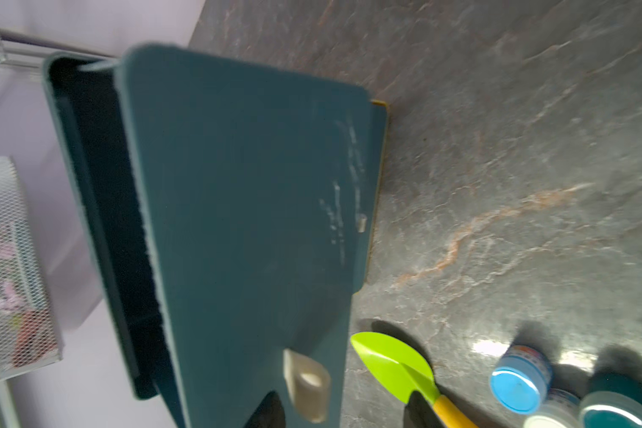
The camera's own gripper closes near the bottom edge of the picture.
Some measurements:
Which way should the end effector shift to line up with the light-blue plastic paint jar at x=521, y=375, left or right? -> right
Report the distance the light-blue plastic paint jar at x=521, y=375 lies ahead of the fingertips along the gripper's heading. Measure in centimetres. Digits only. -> 8
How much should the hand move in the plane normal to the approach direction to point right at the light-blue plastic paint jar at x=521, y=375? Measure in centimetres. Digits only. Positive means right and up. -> 12, -7
